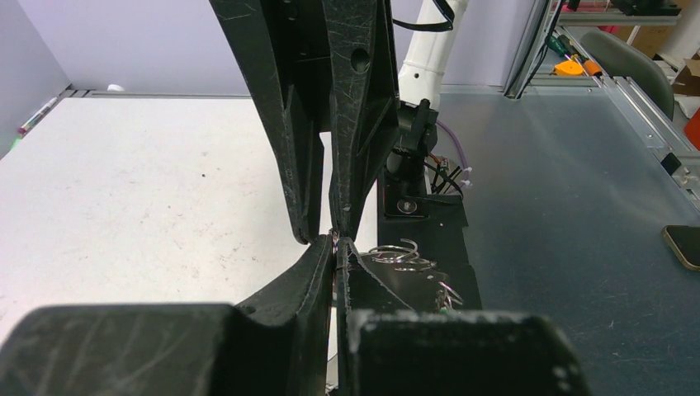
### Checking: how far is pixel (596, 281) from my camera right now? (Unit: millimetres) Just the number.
480

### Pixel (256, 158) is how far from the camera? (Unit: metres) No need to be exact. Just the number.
0.65

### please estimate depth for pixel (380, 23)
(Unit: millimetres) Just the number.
160

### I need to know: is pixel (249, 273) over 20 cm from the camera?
Yes.

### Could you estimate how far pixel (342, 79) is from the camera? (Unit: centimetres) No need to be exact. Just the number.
15

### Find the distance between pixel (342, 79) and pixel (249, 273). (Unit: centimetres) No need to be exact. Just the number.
40

